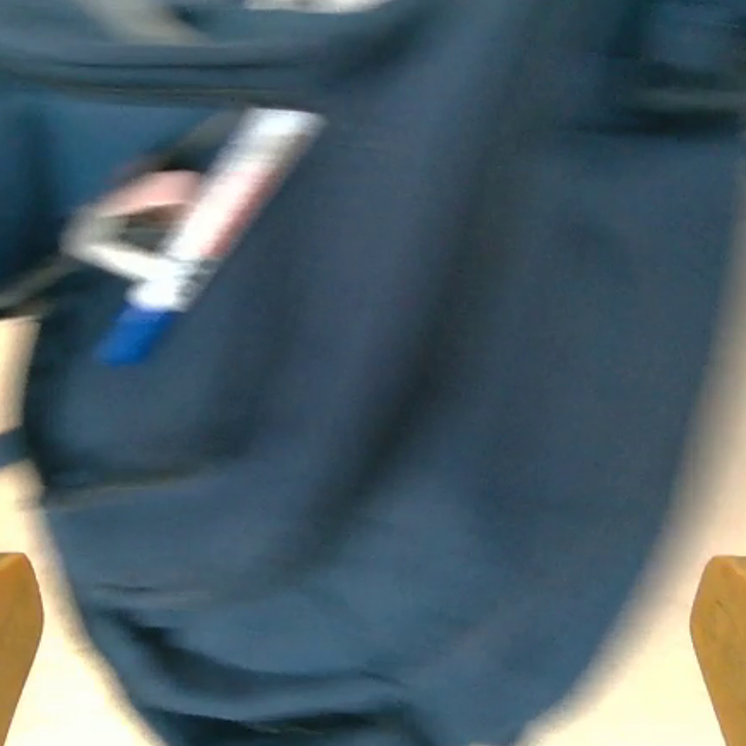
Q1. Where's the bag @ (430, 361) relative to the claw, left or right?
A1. right

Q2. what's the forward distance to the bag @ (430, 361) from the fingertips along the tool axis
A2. 4.9 inches

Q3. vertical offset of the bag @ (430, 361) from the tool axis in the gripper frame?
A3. 1.2 inches down

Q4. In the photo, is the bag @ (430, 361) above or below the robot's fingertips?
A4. above

